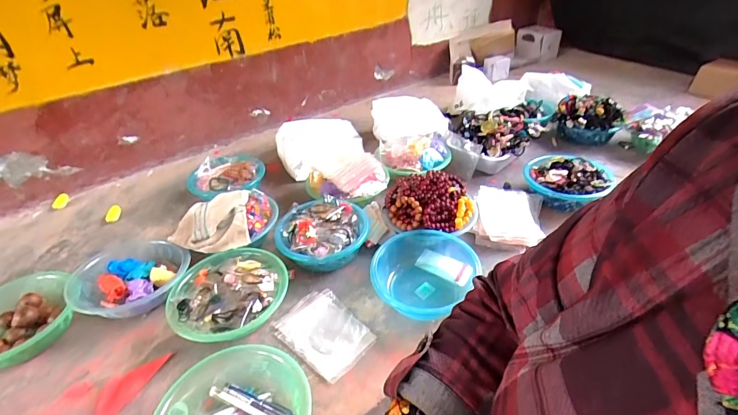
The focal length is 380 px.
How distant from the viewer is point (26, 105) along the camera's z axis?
117.4 cm

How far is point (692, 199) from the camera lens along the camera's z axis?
0.185m

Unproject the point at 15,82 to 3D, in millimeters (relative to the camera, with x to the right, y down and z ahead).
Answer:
(-1054, -374, 1135)

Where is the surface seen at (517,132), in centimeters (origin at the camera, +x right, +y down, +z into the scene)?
(47.4, -23.7, 121.2)

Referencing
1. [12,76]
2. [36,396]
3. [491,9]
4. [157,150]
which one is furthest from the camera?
[491,9]

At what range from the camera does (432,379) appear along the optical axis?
0.324 meters

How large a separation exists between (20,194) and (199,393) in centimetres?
108.0

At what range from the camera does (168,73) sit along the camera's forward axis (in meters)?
1.370

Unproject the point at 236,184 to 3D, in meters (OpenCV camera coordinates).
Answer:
(-0.400, -0.068, 1.148)

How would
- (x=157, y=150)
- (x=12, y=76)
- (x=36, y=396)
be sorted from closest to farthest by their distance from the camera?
(x=36, y=396)
(x=12, y=76)
(x=157, y=150)

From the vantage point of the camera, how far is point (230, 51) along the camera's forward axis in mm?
1488

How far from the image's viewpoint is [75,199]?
126.5 centimetres

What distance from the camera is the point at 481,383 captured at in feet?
1.061

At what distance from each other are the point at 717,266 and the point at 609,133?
134.4 centimetres

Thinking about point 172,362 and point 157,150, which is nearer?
point 172,362

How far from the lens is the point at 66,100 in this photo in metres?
1.201

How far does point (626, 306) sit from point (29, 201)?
64.94 inches

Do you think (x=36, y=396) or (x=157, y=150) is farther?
(x=157, y=150)

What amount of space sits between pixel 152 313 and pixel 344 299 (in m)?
0.421

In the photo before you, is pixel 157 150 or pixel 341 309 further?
pixel 157 150

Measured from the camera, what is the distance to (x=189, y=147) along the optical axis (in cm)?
149.1

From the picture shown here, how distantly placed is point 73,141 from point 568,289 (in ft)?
4.904

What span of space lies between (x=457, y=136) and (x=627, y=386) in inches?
44.48
